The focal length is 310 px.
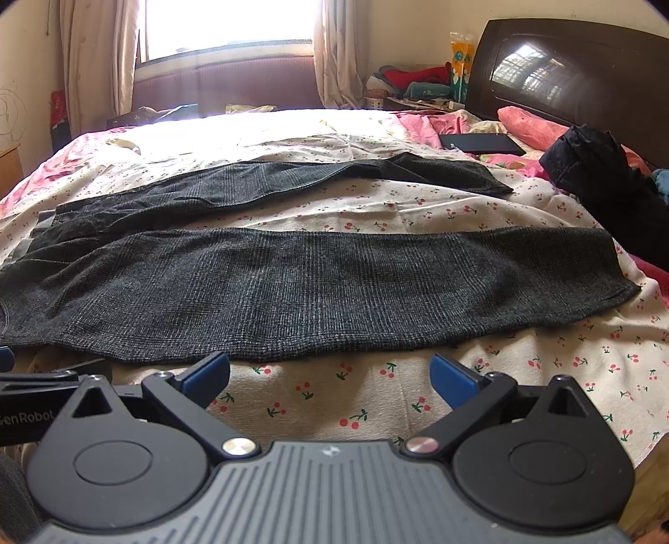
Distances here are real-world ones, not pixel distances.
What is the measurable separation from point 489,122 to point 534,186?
0.595 metres

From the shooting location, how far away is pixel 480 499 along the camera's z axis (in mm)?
39

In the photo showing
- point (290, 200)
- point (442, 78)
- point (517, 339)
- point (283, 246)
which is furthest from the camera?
point (442, 78)

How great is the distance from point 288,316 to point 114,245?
22.4 centimetres

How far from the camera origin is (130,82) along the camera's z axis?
1.523 metres

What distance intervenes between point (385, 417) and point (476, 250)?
214 mm

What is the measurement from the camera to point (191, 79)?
1.680 meters

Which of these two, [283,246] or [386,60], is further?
[386,60]

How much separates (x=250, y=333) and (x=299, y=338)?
0.036m

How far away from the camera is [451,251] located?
0.312 meters

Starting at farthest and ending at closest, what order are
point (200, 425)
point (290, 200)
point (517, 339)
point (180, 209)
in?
point (290, 200) → point (180, 209) → point (517, 339) → point (200, 425)

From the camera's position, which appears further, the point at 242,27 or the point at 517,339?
the point at 242,27

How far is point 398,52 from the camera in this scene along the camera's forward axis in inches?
68.23

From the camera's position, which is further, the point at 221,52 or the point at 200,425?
the point at 221,52

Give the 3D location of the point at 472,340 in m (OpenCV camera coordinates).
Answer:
(0.111, 0.046, 0.222)

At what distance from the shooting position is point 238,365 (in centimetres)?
19.7

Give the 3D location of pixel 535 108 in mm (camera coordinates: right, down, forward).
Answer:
(735, -616, 803)

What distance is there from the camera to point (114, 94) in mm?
1472

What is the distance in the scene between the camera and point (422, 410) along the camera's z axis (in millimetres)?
180

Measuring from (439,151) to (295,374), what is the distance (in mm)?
615

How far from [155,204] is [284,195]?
0.190 metres

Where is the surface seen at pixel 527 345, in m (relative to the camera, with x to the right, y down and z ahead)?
(0.162, 0.053, 0.216)

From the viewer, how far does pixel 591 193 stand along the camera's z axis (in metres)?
0.324
